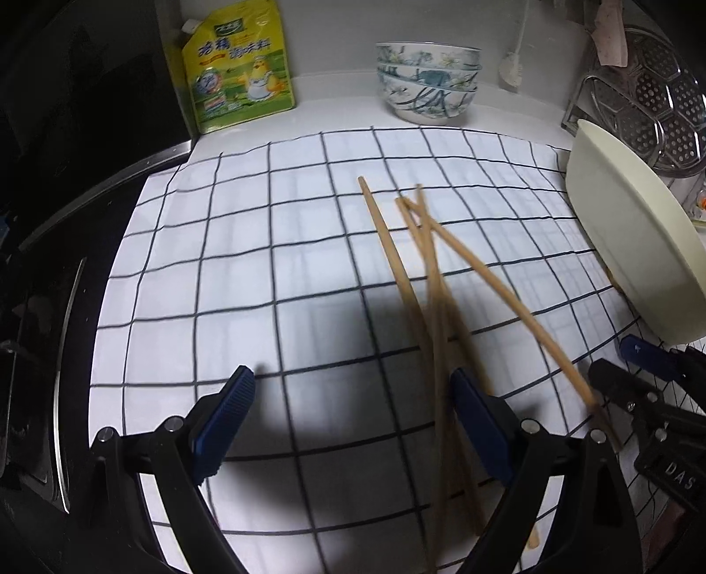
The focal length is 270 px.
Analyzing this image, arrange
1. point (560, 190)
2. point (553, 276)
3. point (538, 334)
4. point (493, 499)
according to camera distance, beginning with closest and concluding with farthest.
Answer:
1. point (493, 499)
2. point (538, 334)
3. point (553, 276)
4. point (560, 190)

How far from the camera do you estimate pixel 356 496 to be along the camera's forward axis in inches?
3.70

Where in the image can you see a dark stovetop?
(44, 309)

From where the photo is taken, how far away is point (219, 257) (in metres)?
0.152

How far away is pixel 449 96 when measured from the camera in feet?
0.664

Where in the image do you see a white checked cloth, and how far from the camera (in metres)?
(247,247), 0.157 metres

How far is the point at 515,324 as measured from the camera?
0.445 ft

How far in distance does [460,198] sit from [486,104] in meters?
0.314

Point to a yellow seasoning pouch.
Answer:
(238, 71)

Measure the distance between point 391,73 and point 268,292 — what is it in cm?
24.7

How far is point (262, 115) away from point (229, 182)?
156mm

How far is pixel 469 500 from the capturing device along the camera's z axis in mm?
90

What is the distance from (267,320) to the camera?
0.135 metres

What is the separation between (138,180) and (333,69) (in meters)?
0.281

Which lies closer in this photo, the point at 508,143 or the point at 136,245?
the point at 136,245

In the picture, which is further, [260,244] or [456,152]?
[456,152]

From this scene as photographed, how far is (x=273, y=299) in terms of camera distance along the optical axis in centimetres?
14.1

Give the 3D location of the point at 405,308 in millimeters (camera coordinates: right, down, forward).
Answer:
(28, 6, 140)

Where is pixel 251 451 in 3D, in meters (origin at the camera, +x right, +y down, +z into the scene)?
(-0.046, 0.070, 0.102)

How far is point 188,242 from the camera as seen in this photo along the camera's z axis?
157mm
